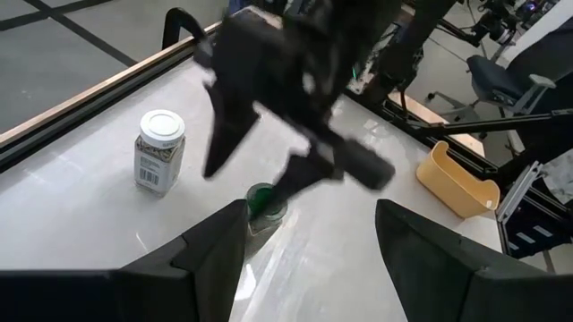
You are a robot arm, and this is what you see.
Prompt: Report the depth value at the lid @ 162,125. In meters, please. Just the number.
Response: 0.302

Prompt: From where this photo was taken, how far away is the white-lidded jar? In meters, please. Just the number.
Response: 0.293

Prompt: Find the real distance, not the image one, between the lid @ 162,125 and the white-lidded jar @ 159,142. In meters, please. Just the number.
Response: 0.020

Prompt: How wide do my fingers need to spread to hold the lid @ 162,125? In meters, please. Just the number.
Response: 0.041

